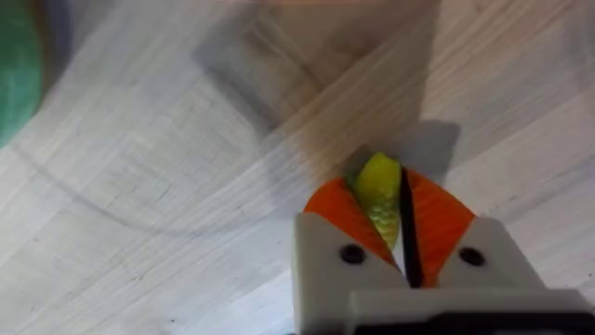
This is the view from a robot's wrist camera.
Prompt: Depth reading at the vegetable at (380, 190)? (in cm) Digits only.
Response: 18.7

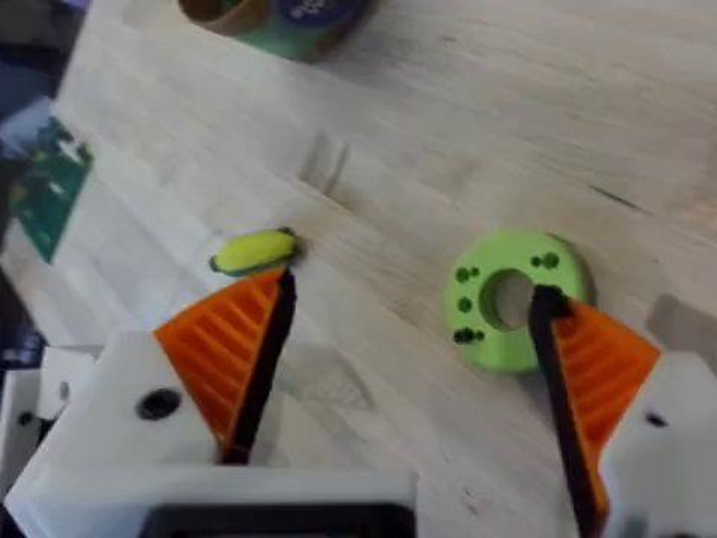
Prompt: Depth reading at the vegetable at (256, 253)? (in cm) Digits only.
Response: 45.9

